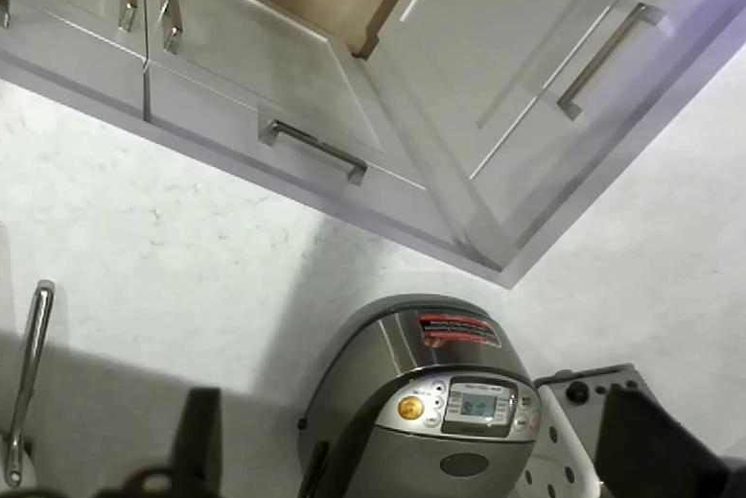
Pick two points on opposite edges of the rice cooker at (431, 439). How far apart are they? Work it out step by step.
True size: about 25.9 cm
Endpoints: (316, 387), (519, 479)
Size in pixels = sqrt((519 - 316)^2 + (479 - 387)^2) = 223 px
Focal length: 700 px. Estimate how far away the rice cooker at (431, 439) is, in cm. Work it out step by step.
Depth = focal length * true size / size in pixels = 700 * 25.9 / 223 = 81.3 cm
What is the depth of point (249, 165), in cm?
73.4
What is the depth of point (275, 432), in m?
0.99
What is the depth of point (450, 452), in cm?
75.7
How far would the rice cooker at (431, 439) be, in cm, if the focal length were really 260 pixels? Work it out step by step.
Depth = focal length * true size / size in pixels = 260 * 25.9 / 223 = 30.2 cm
